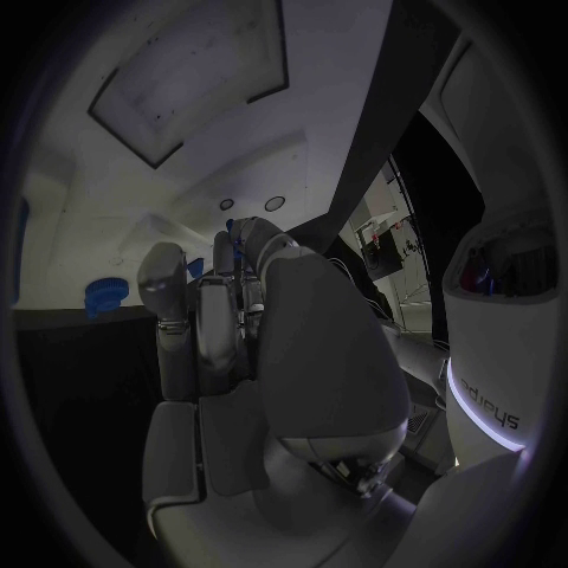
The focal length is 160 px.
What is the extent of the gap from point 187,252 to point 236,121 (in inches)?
5.28

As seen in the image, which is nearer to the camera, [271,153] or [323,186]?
[271,153]

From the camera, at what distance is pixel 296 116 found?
2.96 inches

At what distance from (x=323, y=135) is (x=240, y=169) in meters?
0.064

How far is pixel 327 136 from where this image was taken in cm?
9.8

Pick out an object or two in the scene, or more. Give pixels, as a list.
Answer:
- board [71, 236]
- knob [105, 292]

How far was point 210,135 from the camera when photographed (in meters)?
0.068

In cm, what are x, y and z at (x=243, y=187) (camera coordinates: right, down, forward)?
(-2.9, -6.0, 11.4)

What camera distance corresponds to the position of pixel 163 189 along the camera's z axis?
3.32 inches

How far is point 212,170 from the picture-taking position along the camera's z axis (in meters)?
0.092

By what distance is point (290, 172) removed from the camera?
11.7 centimetres

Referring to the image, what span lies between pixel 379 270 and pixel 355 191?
1.528m

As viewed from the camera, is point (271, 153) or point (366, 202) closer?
point (271, 153)

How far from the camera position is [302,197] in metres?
0.163

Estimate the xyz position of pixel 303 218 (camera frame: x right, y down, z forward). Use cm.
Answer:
(3.5, -7.7, 22.6)

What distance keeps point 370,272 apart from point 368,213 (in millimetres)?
526

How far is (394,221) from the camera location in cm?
190.6

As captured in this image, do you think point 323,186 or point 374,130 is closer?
point 374,130
